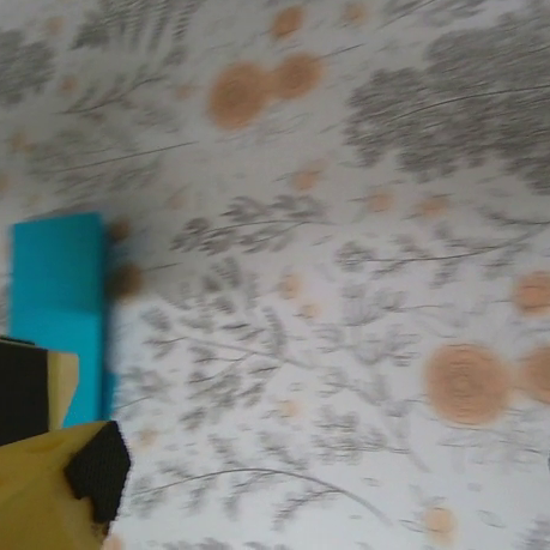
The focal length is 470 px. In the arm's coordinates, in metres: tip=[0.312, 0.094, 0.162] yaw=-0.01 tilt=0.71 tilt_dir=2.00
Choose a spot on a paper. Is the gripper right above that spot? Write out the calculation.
Paper: at (59, 294)
Spot straight below the gripper: (441, 388)
Offset right in the image ≈ -0.239 m
Offset up in the image ≈ 0.058 m
Image right, in the arm's axes = (cos(yaw), sin(yaw)) = (cos(-0.01), sin(-0.01)) = (1.000, -0.010)
Image up, in the arm's axes = (-sin(yaw), cos(yaw)) = (0.010, 1.000)
Move = offset right · image right + offset up · image up = -0.239 · (1.000, -0.010) + 0.058 · (0.010, 1.000) = (-0.238, 0.060) m
Goal = tip + move = (0.312, 0.094) + (-0.238, 0.060) = (0.074, 0.154) m
Length of the move = √((-0.238)² + 0.060²) = 0.245 m
Lined up (within 0.02 m)? 0.245 ≥ 0.02, so no
